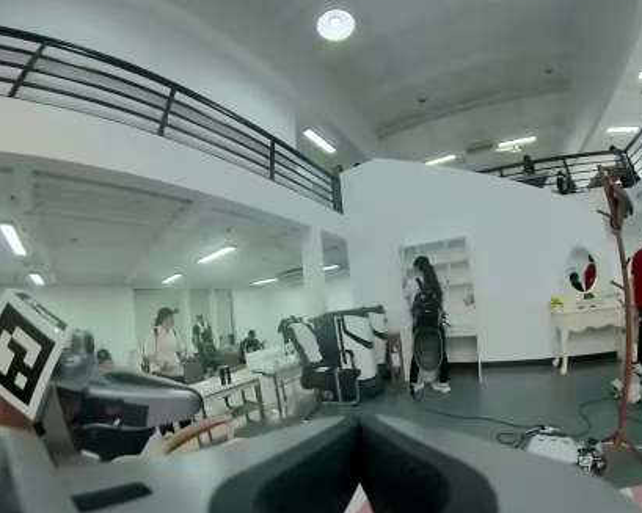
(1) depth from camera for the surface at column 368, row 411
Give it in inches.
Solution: 80.7
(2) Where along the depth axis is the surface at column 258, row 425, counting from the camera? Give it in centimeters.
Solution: 205.1
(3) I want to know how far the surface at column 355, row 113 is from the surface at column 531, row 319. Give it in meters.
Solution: 6.154
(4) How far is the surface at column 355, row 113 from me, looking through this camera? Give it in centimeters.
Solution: 597.9
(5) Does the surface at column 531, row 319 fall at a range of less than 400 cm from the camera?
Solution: Yes.
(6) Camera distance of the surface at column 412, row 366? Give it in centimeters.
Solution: 258.4
